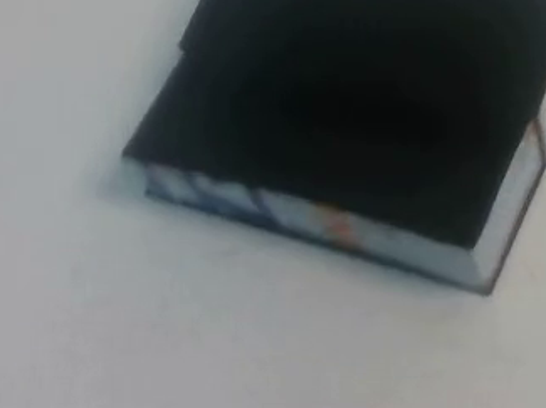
<question>Judge whether the case at pixel (370,99) lies more than 1000 mm away from the camera. Yes or no?</question>
<answer>No</answer>
<question>What's the as-the-crow-flies distance from the spot at pixel (103,17) to the case at pixel (370,99) in mm? Roughly is fine. Number only.</question>
<answer>213</answer>
<question>What depth would a depth sensor at the camera report for the spot at pixel (402,254) in mm? Roughly is fine. Number only.</question>
<answer>398</answer>
